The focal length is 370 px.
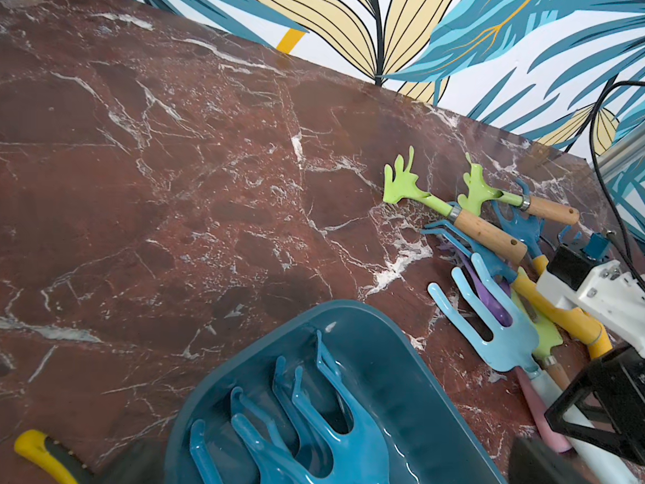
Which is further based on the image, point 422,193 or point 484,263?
point 422,193

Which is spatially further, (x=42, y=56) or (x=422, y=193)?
(x=422, y=193)

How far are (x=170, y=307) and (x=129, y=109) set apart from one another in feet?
0.61

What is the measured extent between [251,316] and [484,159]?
17.65 inches

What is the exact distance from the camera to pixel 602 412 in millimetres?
302

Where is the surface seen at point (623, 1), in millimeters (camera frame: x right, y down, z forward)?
(416, -310, 496)

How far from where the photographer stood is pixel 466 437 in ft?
0.76

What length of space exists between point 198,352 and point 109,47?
0.30m

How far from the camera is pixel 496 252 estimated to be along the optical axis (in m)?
0.41

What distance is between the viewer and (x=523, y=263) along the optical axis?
467 mm

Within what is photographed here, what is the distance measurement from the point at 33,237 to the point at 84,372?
0.10 m

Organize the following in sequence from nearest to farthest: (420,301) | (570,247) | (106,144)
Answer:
(570,247) → (106,144) → (420,301)

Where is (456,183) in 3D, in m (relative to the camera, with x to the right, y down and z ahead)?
(0.185, -0.074, 0.499)

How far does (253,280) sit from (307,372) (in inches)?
3.27

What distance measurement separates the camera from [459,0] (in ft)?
1.54

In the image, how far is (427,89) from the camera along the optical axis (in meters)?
0.57

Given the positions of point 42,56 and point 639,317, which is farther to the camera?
point 42,56

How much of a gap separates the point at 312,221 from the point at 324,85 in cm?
21.8

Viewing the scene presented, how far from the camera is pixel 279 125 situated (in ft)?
1.36

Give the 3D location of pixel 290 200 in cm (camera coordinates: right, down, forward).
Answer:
(-3.1, -3.8, 36.6)

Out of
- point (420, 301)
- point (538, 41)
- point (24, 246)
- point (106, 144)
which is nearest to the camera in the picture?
point (24, 246)

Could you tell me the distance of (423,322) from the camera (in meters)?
0.35

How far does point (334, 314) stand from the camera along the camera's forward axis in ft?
0.83
